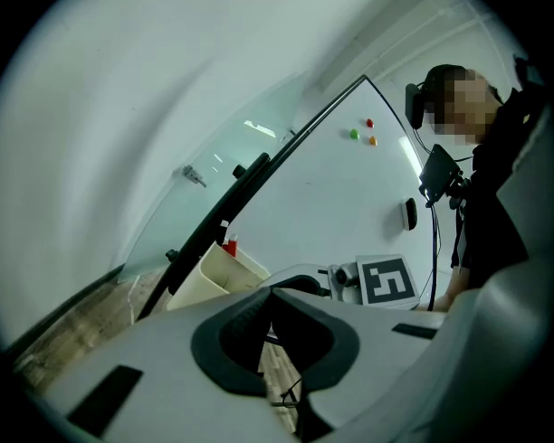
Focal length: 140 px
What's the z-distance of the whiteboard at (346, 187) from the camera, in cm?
29.9
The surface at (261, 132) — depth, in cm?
96.1
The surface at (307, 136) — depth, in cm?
26.3
